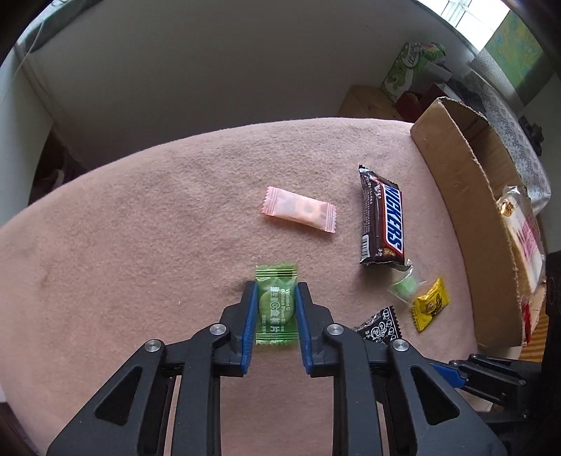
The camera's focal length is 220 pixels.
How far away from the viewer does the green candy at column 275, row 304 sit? Approximately 11.4 cm.
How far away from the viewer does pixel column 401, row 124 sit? Approximately 19.6 cm.
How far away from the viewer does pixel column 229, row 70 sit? Approximately 44.4 cm.
